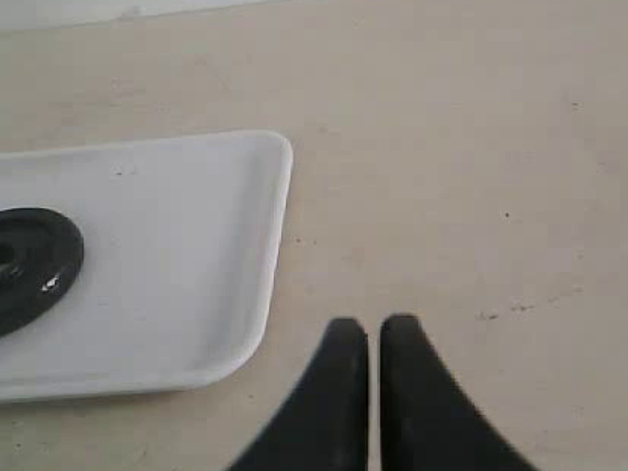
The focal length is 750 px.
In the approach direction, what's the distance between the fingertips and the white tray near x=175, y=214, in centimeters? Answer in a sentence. Along where the gripper points, the separation between its tips and the white tray near x=175, y=214 is 29.3cm.
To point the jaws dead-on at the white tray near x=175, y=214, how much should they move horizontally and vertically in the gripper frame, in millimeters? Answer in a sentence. The sideways and vertical offset from the gripper's axis to the white tray near x=175, y=214 is 112mm left and 101mm down.
